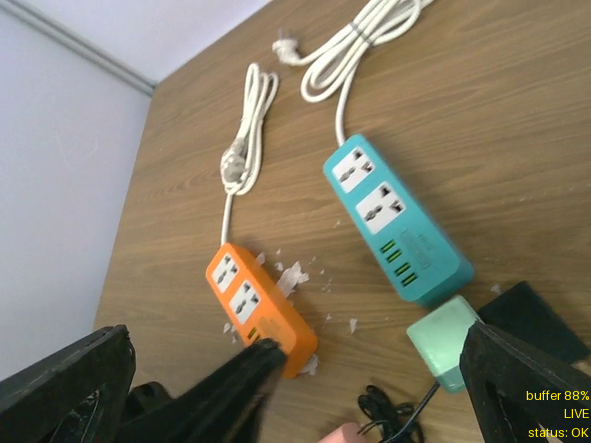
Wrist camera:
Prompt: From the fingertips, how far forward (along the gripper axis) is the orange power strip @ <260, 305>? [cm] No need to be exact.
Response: Approximately 20 centimetres

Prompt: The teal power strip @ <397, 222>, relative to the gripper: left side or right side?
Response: Right

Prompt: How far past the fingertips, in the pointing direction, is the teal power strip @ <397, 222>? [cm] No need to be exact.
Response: Approximately 18 centimetres

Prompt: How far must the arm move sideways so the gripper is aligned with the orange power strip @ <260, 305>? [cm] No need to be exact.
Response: 4 centimetres left

